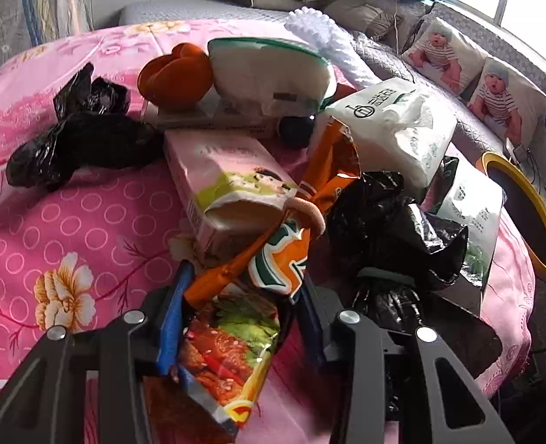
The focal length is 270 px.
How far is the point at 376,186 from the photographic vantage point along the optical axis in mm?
131

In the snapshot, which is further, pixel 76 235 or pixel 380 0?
pixel 380 0

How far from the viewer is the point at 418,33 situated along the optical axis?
1131 mm

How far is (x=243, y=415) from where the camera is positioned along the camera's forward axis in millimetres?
66

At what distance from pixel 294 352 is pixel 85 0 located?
1976 millimetres

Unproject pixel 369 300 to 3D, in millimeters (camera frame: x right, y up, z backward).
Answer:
(46, -37, -118)

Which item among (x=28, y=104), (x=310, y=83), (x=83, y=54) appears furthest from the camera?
(x=83, y=54)

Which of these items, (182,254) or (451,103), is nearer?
(182,254)

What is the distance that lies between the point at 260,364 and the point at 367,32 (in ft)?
5.828

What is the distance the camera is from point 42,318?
0.308 feet

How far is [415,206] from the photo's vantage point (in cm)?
13.0

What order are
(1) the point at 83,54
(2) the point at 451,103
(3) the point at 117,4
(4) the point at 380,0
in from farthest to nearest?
1. (4) the point at 380,0
2. (3) the point at 117,4
3. (2) the point at 451,103
4. (1) the point at 83,54

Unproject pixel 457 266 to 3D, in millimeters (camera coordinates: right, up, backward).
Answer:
(99, -26, -118)

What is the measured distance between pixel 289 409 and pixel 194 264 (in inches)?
3.44

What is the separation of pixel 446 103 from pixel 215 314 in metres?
1.135

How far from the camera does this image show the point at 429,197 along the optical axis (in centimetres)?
20.1

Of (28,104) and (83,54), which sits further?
(83,54)

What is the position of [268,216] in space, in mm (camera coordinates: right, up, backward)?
(-2, 2, -123)

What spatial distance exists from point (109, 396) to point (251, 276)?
0.207ft

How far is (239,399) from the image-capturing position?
6.9 centimetres

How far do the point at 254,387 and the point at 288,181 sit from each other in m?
0.107

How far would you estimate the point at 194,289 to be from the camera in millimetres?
94

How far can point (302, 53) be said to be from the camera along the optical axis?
0.486ft
